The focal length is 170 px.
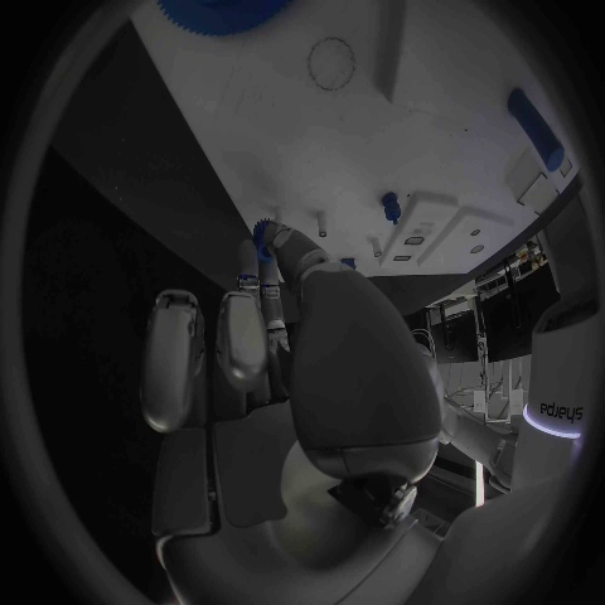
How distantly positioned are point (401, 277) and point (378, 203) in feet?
0.641

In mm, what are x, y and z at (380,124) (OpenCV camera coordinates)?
(49, -85, 73)

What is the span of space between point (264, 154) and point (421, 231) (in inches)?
6.50

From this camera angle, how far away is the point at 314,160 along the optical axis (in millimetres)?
100

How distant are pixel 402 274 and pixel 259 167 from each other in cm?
26.5

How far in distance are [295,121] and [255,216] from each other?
82 millimetres

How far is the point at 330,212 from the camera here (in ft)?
0.478

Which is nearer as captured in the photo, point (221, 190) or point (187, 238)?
point (221, 190)

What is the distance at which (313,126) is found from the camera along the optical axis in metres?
0.080

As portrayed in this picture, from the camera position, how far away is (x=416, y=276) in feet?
0.901

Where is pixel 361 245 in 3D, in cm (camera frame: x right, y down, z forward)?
(7.6, -5.5, 19.3)

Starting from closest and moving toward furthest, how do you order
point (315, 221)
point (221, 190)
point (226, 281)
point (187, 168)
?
point (187, 168), point (221, 190), point (315, 221), point (226, 281)

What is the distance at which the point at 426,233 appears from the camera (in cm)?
15.0

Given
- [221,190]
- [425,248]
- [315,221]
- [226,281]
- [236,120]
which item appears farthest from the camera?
[226,281]

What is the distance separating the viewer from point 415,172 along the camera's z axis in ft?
0.320

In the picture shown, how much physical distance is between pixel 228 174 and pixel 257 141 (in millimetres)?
32

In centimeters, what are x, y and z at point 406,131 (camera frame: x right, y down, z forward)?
(6.8, -8.6, 7.3)

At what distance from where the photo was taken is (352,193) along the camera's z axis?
0.126m

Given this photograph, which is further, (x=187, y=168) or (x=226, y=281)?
(x=226, y=281)

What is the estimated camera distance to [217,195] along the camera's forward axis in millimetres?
127

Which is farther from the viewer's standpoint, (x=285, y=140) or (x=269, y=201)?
(x=269, y=201)

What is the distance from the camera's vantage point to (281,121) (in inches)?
3.01
